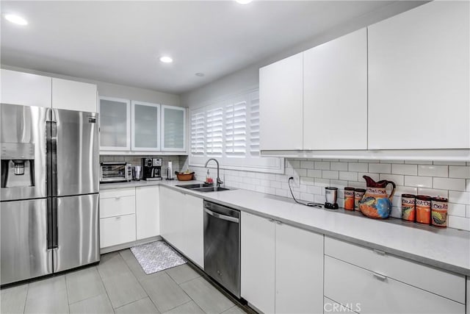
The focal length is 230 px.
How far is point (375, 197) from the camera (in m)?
1.67
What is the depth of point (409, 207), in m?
1.59
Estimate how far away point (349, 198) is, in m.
1.91
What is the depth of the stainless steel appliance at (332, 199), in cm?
199.8
